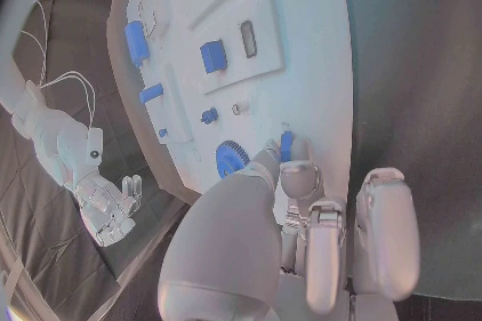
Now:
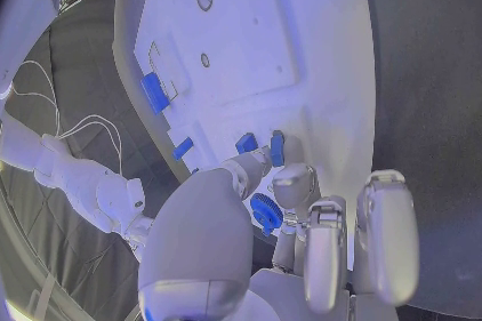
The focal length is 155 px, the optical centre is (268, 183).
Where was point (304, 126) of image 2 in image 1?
[274, 10]
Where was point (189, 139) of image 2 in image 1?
[159, 85]
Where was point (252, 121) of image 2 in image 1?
[222, 28]
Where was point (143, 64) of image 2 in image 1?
[131, 20]
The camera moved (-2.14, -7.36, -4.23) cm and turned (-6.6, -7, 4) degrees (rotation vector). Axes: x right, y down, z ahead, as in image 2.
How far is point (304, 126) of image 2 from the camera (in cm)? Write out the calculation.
Same point in image 1: (274, 10)
Lens distortion: too large to triangulate
Estimated depth: about 11.6 cm
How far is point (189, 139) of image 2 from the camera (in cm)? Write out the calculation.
Same point in image 1: (159, 85)
Lens distortion: too large to triangulate
Estimated depth: about 24.0 cm
